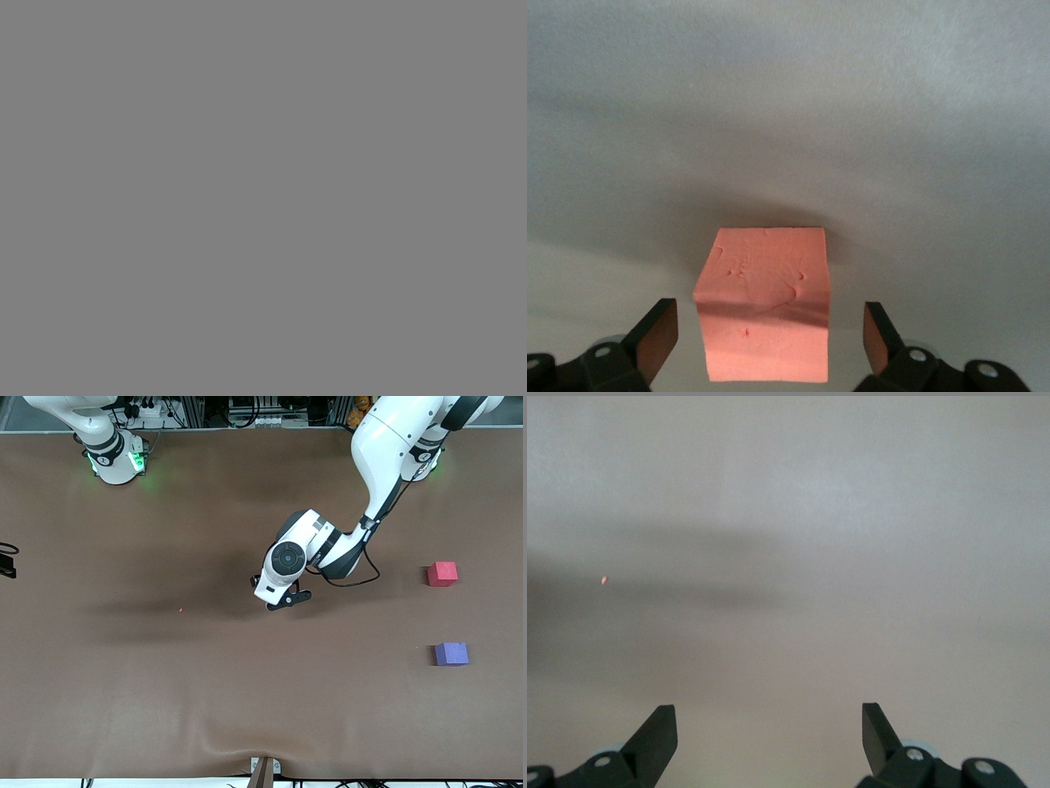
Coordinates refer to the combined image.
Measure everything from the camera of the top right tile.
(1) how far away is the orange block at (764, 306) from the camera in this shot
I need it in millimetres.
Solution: Depth: 133 millimetres.
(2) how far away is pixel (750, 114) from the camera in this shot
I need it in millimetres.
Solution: Depth: 159 millimetres.
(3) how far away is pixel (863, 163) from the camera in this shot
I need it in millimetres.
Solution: Depth: 167 millimetres.
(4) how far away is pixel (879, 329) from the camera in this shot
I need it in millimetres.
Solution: Depth: 123 millimetres.
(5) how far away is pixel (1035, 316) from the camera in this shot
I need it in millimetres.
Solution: Depth: 205 millimetres.
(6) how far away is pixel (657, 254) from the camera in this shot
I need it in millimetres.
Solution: Depth: 198 millimetres.
